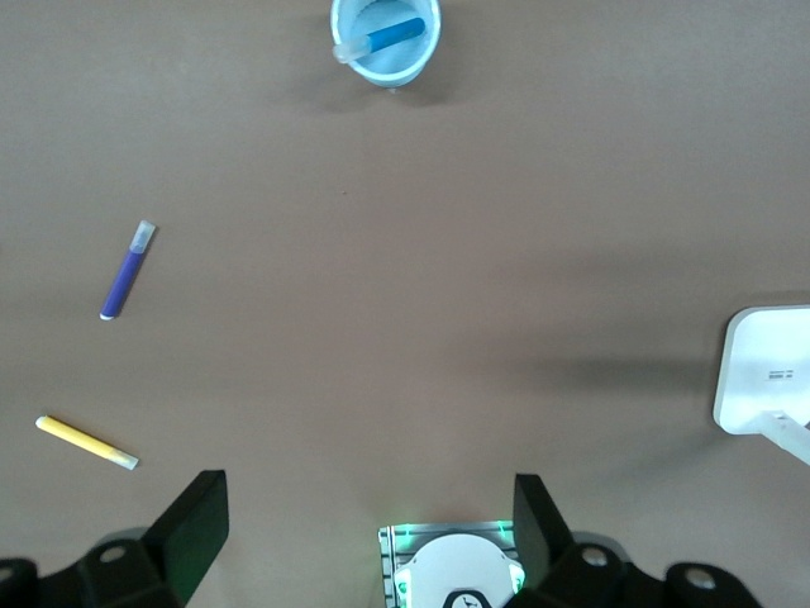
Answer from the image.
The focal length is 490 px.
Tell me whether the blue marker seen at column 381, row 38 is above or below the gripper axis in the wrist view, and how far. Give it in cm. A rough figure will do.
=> 27 cm up
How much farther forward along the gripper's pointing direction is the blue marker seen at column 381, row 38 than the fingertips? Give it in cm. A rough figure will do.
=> 30 cm
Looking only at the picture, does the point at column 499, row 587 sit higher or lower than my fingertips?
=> lower
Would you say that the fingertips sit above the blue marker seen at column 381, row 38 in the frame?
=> no
